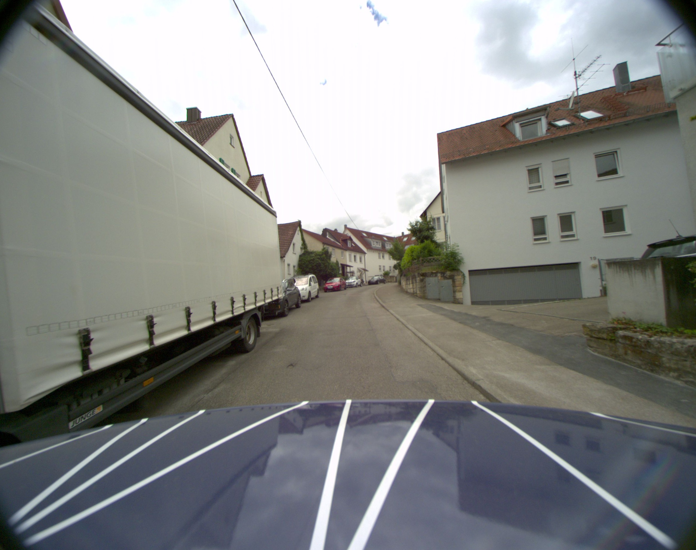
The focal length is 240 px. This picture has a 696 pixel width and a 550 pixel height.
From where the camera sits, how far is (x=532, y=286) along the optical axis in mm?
12731

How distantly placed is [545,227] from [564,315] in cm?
806

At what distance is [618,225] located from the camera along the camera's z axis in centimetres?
1322

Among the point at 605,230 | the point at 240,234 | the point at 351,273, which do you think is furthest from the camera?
the point at 351,273

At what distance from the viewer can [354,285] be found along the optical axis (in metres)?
31.9

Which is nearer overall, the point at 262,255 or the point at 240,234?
the point at 240,234

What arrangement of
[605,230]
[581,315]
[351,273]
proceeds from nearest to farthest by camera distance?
[581,315], [605,230], [351,273]

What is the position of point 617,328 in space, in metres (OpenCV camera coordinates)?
(4.16, 0.79, 3.78)

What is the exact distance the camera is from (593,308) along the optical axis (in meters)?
7.31

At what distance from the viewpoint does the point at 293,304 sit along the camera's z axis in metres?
11.3

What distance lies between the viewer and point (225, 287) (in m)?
4.10

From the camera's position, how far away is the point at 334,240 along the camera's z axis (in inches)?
1669

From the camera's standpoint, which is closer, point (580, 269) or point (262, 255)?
point (262, 255)

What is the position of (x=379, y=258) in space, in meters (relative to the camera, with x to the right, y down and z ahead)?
(6.60, -4.26, 53.21)

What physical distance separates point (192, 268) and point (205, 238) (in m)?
0.59

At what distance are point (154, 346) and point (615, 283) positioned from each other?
6.29m

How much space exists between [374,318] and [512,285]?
8.59 m

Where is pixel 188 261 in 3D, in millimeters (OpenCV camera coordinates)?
(-2097, -209, 3188)

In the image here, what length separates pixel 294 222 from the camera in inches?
1160

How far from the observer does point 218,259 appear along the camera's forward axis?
3.95m

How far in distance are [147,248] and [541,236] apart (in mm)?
15731

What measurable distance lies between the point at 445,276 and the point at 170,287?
12.8 meters

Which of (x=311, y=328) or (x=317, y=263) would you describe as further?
(x=317, y=263)
